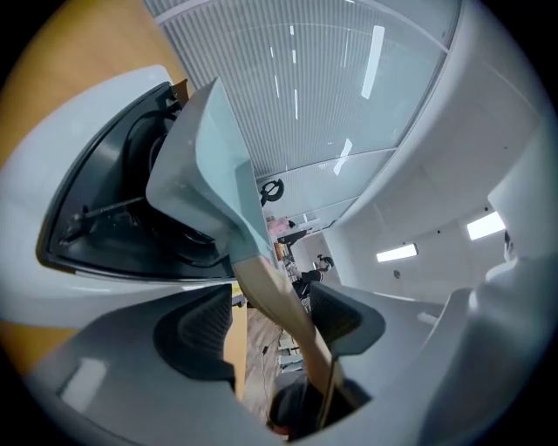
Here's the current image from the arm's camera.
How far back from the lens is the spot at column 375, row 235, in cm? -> approx. 268.9 centimeters
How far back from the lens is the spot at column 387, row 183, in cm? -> approx. 183.9 centimeters
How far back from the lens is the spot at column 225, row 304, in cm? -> approx. 7.9 centimeters
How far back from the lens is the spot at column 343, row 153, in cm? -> approx. 101.5 centimeters
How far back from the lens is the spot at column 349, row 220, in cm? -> approx. 343.1 centimeters
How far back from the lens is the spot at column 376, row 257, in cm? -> approx. 277.6 centimeters
